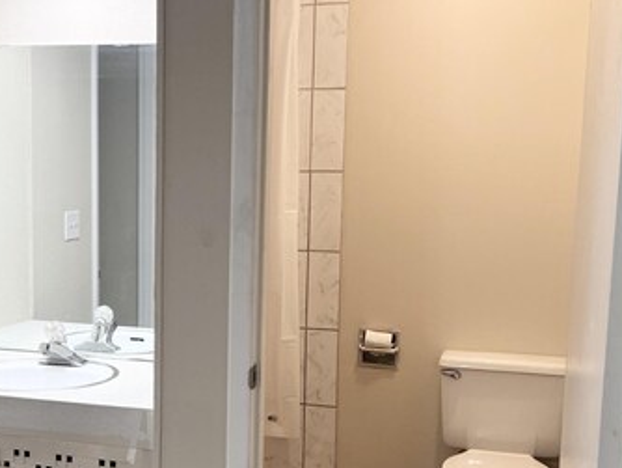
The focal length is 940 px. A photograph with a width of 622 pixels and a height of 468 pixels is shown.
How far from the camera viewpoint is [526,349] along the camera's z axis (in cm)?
338

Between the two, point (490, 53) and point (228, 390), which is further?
point (490, 53)

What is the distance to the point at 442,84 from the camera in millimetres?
3412

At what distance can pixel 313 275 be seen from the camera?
357 centimetres

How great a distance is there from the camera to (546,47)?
332 cm

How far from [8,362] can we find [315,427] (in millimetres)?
1342

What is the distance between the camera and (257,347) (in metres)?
2.16

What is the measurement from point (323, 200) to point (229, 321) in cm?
147

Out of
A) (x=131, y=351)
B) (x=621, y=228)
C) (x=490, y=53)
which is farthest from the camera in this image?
(x=490, y=53)

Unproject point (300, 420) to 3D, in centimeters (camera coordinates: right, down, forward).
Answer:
(-4, 72, 358)

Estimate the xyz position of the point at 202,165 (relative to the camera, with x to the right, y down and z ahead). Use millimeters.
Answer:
(-250, -157, 2139)

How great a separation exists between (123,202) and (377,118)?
1067 millimetres

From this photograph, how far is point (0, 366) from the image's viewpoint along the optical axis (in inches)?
104

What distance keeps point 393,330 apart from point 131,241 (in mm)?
1133

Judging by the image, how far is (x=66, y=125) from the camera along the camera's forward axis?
9.53ft

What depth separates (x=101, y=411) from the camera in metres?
2.26

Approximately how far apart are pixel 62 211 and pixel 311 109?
1.06 meters

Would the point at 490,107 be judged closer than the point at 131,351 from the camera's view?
No

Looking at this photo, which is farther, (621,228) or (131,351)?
(131,351)

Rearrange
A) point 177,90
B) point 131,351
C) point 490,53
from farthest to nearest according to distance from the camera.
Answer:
point 490,53, point 131,351, point 177,90

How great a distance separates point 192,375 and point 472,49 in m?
1.76

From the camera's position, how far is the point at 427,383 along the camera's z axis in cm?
350

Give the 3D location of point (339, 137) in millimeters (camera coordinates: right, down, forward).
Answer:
(103, -355, 3502)
